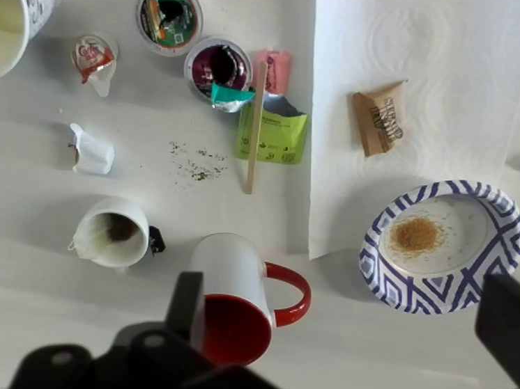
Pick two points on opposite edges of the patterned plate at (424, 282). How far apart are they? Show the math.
True size ≈ 14.7 cm
Edge pixels: (380, 299), (503, 193)
Size in the image = √((503 − 380)² + (299 − 193)²) = 162 px
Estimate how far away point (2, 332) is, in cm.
59.3
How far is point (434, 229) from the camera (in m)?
0.503
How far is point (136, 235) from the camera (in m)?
0.494
